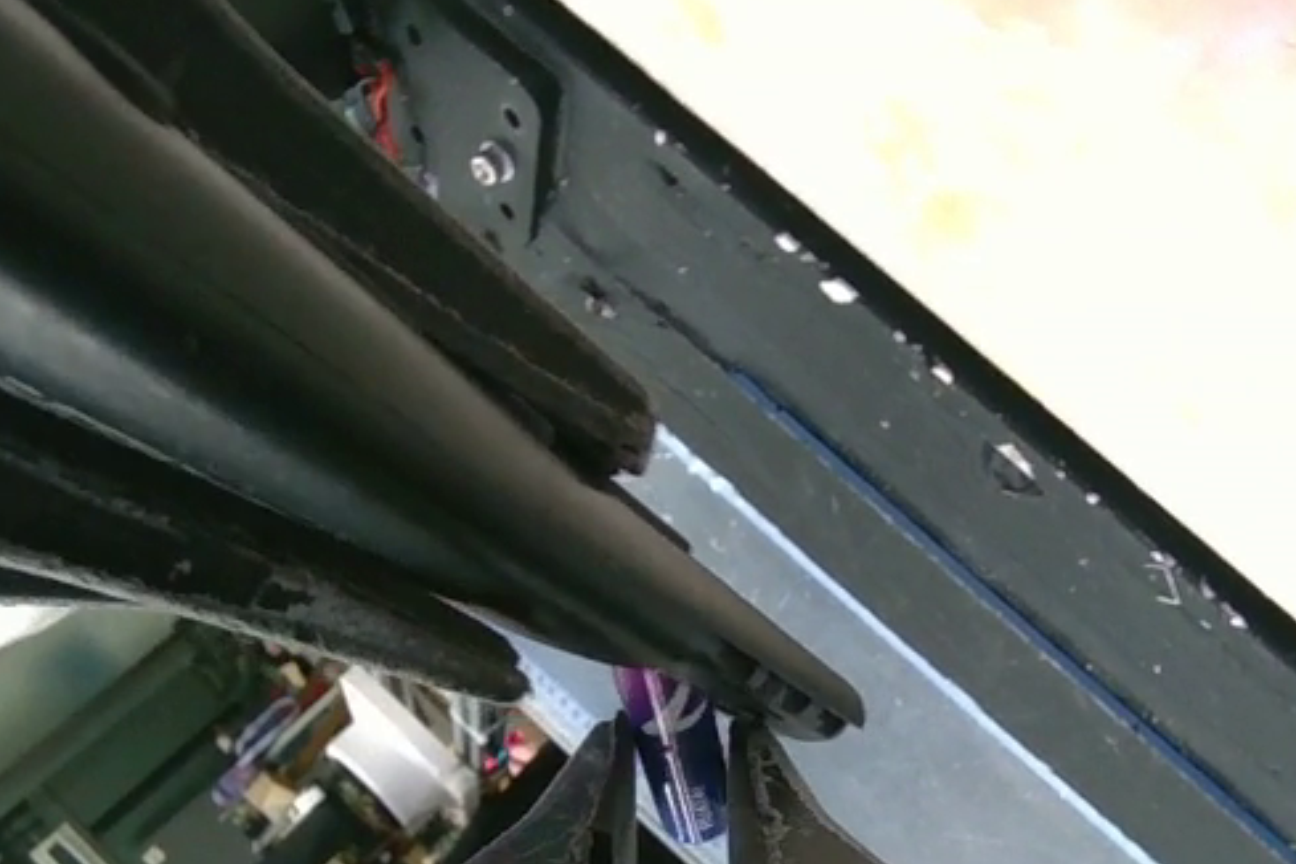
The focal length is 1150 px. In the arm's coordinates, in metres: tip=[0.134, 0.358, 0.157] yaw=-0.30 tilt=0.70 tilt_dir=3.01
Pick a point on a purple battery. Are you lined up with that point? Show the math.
Purple battery: at (671, 714)
Where the gripper would land if lowered straight down: (1197, 188)
Gap right in the picture ~ 0.001 m
Gap up in the picture ~ 0.013 m (measured parallel to the ground, though from here the point appears below the landing spot)
Picture right, in the arm's axes = (cos(yaw), sin(yaw)) = (cos(-0.30), sin(-0.30)) = (0.955, -0.296)
Picture up, in the arm's axes = (-sin(yaw), cos(yaw)) = (0.296, 0.955)
Move = gap right * picture right + gap up * picture up = 0.001 * (0.955, -0.296) + 0.013 * (0.296, 0.955) = (0.005, 0.012) m
Goal = tip + move = (0.134, 0.358) + (0.005, 0.012) = (0.139, 0.370) m
Length of the move = sqrt(0.005**2 + 0.012**2) = 0.013 m
Lined up (within 0.02 m)? 0.013 < 0.02, so yes
